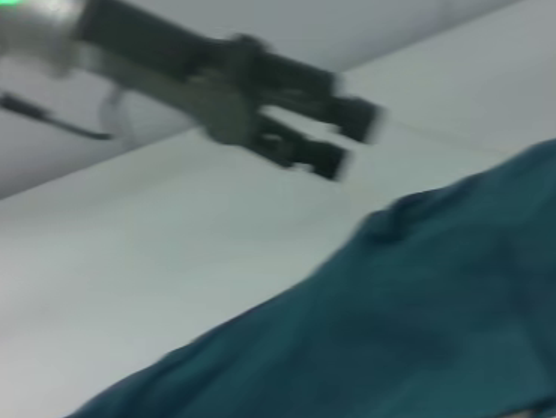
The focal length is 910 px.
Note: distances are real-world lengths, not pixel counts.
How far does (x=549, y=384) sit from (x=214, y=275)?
0.819 feet

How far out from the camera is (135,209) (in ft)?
2.436

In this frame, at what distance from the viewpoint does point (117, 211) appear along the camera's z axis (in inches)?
29.43

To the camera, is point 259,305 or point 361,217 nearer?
point 259,305

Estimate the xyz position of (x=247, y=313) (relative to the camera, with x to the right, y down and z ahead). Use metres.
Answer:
(-0.018, 0.062, 0.542)

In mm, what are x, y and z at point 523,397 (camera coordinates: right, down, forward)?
(112, 86, 416)

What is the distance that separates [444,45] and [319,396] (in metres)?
0.592

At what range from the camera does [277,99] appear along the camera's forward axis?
0.451 m

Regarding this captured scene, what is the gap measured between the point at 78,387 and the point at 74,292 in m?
0.123

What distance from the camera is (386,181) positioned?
2.227 feet

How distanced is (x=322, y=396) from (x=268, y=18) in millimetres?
546

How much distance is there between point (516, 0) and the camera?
1.040 meters

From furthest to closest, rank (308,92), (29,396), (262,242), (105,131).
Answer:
(105,131) → (262,242) → (29,396) → (308,92)

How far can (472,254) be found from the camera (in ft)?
1.800

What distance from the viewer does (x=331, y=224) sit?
633 mm

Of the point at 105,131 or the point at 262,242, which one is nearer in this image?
the point at 262,242

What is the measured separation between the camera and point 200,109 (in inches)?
17.73

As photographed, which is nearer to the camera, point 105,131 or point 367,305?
point 367,305

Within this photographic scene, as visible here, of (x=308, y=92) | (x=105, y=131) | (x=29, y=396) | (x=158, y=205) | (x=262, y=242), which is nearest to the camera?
(x=308, y=92)

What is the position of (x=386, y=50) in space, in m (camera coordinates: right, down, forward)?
(0.118, -0.172, 0.990)

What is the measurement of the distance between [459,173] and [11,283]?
33.4 cm

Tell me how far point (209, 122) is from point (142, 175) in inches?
14.53

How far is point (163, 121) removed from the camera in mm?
908
